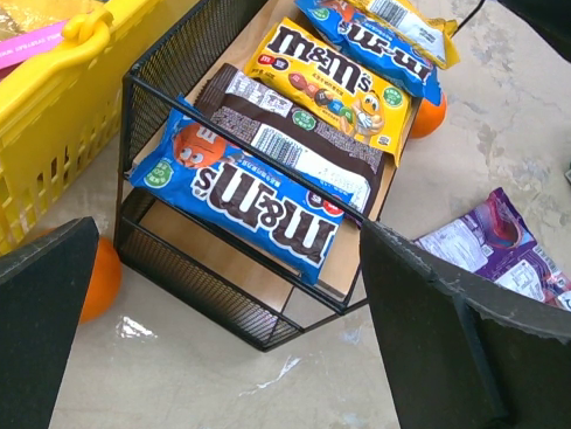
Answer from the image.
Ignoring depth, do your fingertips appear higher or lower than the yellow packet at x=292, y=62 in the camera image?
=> lower
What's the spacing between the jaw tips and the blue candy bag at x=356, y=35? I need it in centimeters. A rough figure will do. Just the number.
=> 26
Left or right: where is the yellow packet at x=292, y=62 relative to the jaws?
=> right
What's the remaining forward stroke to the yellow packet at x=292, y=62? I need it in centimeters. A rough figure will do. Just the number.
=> 18
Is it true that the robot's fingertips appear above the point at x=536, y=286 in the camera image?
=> yes
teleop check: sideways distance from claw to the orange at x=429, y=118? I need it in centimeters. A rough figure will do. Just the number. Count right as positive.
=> 22
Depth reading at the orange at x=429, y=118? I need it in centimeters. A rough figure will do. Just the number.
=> 53
